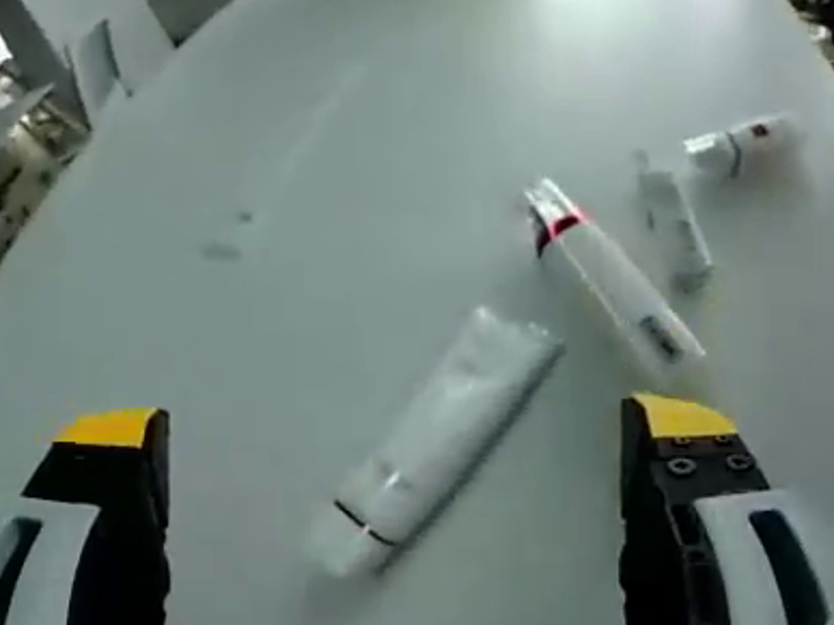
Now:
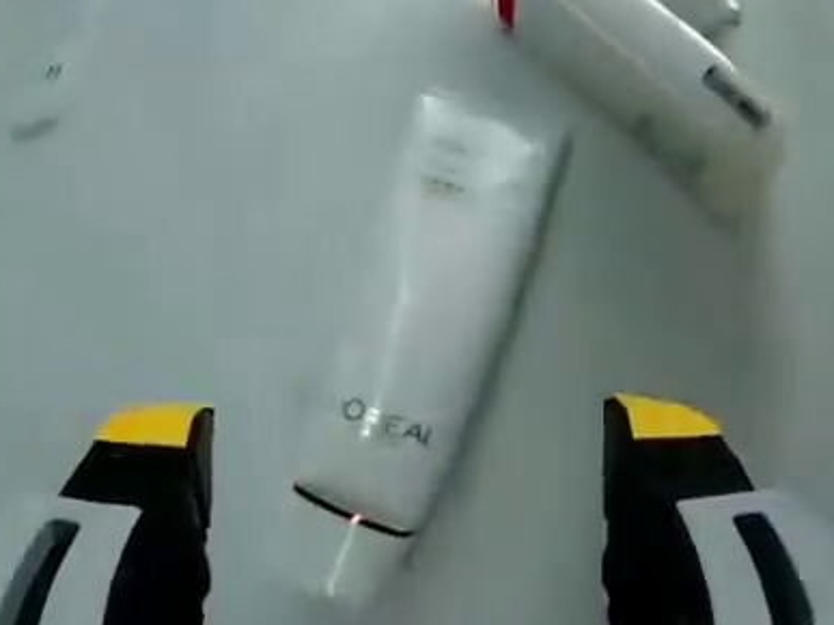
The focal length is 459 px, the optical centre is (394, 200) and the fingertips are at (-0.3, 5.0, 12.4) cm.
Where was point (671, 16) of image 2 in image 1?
[639, 275]
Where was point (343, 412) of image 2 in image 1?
[378, 469]
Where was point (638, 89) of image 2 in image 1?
[604, 322]
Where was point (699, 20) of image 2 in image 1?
[677, 272]
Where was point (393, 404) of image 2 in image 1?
[406, 472]
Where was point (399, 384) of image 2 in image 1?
[413, 463]
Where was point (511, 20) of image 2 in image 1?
[543, 265]
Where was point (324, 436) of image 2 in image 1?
[364, 478]
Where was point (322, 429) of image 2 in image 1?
[364, 475]
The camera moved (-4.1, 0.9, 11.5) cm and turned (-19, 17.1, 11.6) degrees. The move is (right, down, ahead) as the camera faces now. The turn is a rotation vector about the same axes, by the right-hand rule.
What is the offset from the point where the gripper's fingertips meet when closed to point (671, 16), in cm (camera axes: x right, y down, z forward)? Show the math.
Same point in image 1: (639, 275)
Lens distortion: too large to triangulate
Estimated depth ≈ 13.6 cm
Right of the camera ≈ 10.1 cm
Down from the camera ≈ -6.7 cm
Offset = (right, down, depth) - fingertips = (10.1, -6.7, 13.6) - (-0.3, 5.0, 12.4) = (10.4, -11.7, 1.2) cm
Would the fingertips close on that exact spot? no
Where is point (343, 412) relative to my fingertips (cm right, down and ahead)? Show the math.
Same point in image 1: (378, 469)
Lens distortion: too large to triangulate
Estimated depth ≈ 13.1 cm
Right of the camera ≈ -1.6 cm
Down from the camera ≈ 6.6 cm
Offset = (right, down, depth) - fingertips = (-1.6, 6.6, 13.1) - (-0.3, 5.0, 12.4) = (-1.3, 1.6, 0.7) cm
Would the fingertips close on that exact spot? maybe
